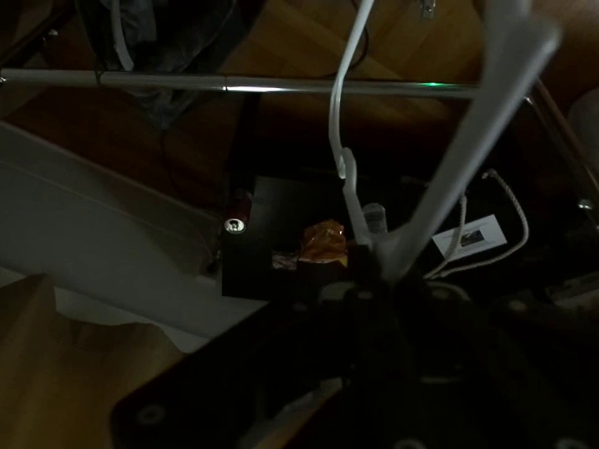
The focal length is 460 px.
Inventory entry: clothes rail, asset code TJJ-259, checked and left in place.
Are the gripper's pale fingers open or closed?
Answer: The gripper's fingers are open, with a wide gap between their tips.
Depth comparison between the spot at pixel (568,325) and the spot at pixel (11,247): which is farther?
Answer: the spot at pixel (11,247)
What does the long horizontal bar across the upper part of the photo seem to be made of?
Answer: The bar seems to be made of shiny metal.
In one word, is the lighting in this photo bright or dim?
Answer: Dim
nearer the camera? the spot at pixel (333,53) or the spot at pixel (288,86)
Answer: the spot at pixel (288,86)
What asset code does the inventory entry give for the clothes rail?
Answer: The asset code given for the clothes rail is TJJ-259.
